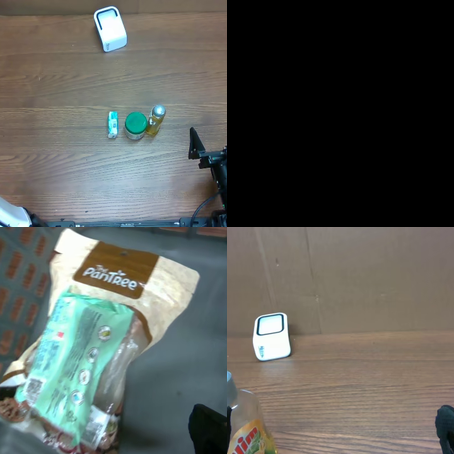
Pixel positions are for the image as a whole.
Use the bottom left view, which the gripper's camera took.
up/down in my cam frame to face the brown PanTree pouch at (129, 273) up
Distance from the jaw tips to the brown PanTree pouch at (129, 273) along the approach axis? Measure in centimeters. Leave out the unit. 13.4
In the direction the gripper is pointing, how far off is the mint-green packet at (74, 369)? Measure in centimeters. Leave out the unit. 7.4
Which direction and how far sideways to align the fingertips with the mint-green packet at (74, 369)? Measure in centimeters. left: 1.1
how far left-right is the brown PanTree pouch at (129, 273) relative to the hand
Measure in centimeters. right: 3.9
